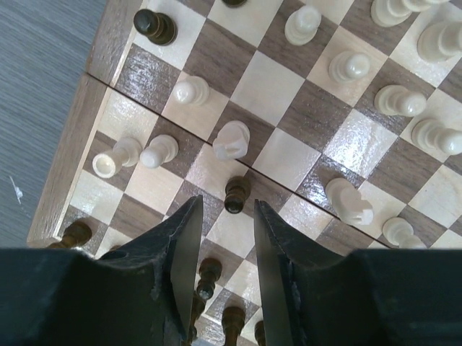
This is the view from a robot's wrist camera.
<question>For the next grasp on the dark pawn near column 157, row 27, shift left or shift right?
a) left b) right</question>
<answer>a</answer>
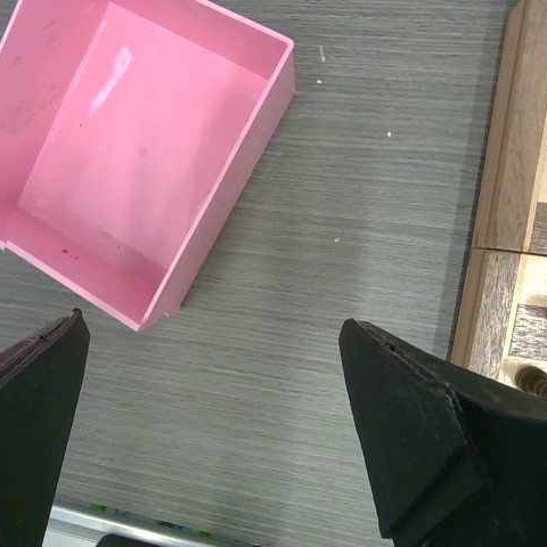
<question>For the next grasp on the pink tray near column 125, row 116, shift left or shift right?
a) left b) right</question>
<answer>a</answer>
